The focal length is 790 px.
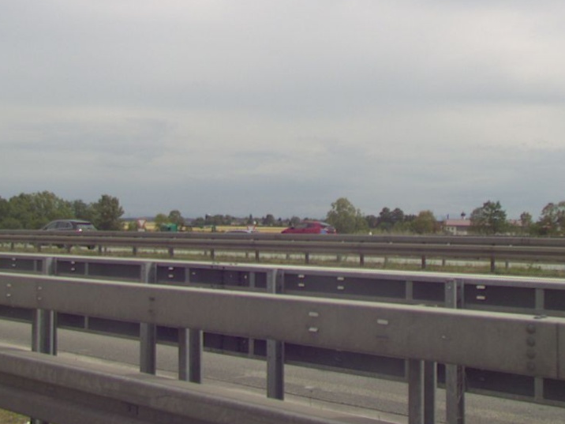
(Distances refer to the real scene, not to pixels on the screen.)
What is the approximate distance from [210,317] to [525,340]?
15.0 feet

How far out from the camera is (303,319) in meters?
11.6

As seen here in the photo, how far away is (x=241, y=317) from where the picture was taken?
1209cm

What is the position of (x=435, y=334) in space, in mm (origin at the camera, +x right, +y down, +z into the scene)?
(1939, 1517, 10124)

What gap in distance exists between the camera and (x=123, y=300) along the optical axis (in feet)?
46.7

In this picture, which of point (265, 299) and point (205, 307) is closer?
point (265, 299)

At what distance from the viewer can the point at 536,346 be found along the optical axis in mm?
9213

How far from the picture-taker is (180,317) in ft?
38.9

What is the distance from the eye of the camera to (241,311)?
1270 cm

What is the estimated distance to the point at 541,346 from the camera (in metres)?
9.20

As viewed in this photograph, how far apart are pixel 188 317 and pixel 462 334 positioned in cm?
409

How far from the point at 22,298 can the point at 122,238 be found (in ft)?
48.8

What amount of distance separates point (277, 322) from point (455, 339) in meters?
2.66

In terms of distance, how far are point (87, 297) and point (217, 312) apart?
148 inches

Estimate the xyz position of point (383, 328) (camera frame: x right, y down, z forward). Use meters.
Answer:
(1.33, 1.51, 10.62)

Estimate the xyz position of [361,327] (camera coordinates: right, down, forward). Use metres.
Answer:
(1.06, 1.52, 10.79)

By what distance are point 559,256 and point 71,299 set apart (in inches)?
463

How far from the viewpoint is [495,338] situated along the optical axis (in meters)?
9.80

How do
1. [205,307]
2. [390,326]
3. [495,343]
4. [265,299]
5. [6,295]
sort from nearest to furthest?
[265,299]
[495,343]
[390,326]
[205,307]
[6,295]

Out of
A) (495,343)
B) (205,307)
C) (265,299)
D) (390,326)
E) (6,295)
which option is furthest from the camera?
(6,295)

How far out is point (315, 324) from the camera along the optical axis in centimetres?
1094

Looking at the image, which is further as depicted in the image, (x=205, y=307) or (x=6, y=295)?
(x=6, y=295)

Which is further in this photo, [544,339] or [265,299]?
[544,339]
